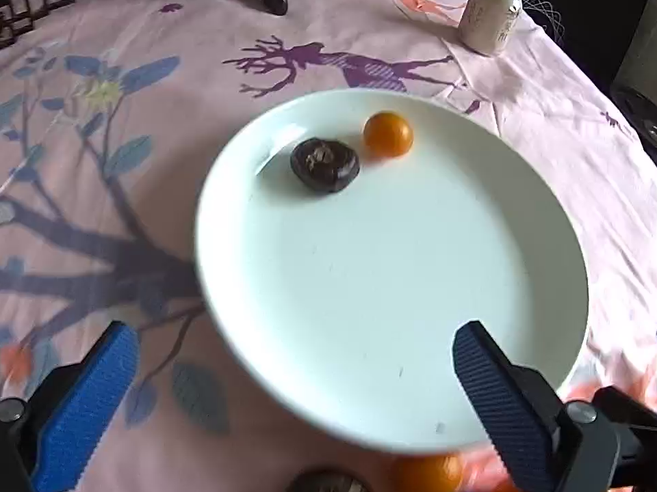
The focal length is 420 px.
- Which vertical direction in the frame gets the orange at column 389, row 134 over to the white plate at column 533, row 252?
= down
- Which direction on screen, down or up, brings the white plate at column 533, row 252 to the dark fruit at column 324, row 163?
= up
- Horizontally, relative to the dark fruit at column 324, row 163, is the white plate at column 533, row 252 left or right in the picture?
= right
